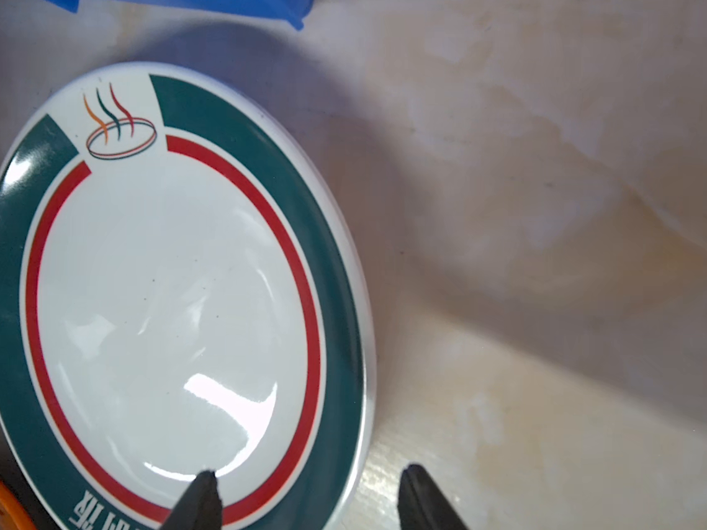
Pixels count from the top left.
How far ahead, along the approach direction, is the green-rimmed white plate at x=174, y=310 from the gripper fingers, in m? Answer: 0.072 m in the pointing direction.
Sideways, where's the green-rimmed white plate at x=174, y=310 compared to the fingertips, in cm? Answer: Probably 5.0 cm to the left.
